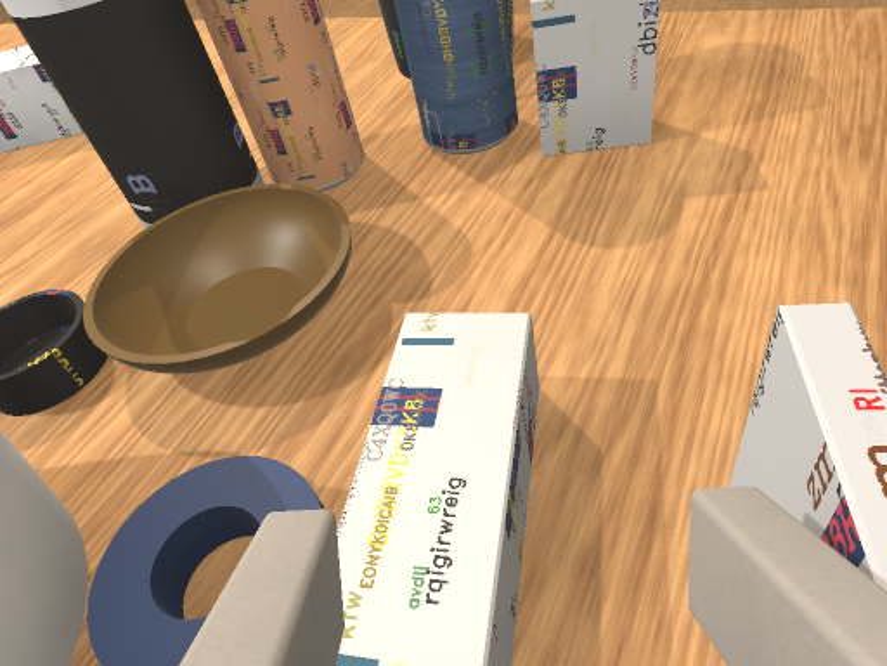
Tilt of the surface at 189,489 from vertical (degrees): 90 degrees
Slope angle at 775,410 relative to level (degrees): 90 degrees
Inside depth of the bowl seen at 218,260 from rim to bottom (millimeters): 26 mm
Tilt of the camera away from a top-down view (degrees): 46 degrees
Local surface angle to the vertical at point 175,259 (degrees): 48 degrees
